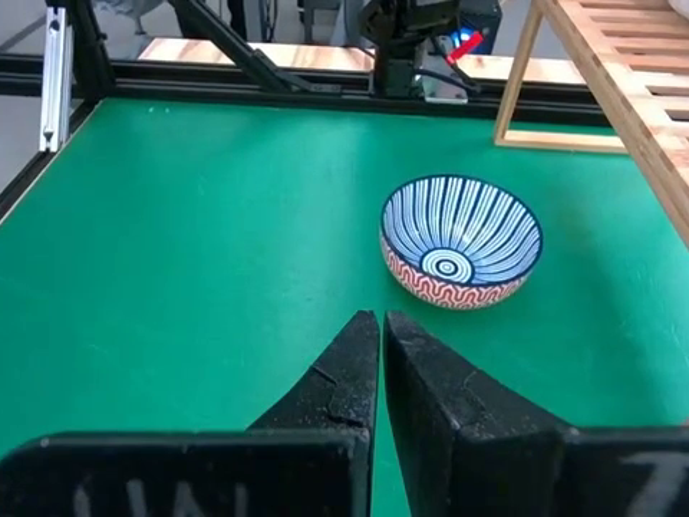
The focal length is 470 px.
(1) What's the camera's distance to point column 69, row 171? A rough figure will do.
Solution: 0.47 metres
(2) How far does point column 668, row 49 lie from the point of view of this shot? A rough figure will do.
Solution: 0.30 metres
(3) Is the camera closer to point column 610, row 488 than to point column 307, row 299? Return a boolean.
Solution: true
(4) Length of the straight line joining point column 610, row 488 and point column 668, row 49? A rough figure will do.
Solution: 0.36 metres
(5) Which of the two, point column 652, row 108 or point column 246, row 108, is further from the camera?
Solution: point column 246, row 108
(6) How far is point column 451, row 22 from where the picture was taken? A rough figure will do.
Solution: 0.49 metres
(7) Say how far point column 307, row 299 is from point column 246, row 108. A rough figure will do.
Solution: 0.30 metres
